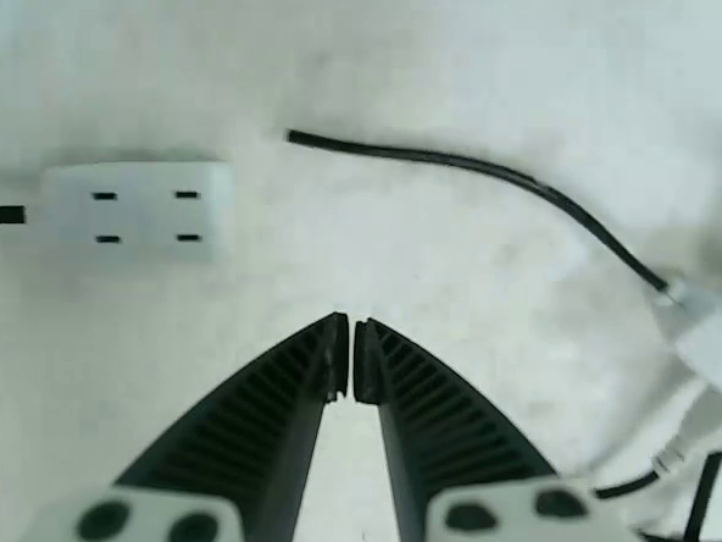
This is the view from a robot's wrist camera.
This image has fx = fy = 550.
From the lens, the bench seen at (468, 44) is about 17 cm away.
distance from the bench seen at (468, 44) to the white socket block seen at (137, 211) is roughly 12 cm
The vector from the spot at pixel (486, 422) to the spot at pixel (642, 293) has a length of 13 cm.
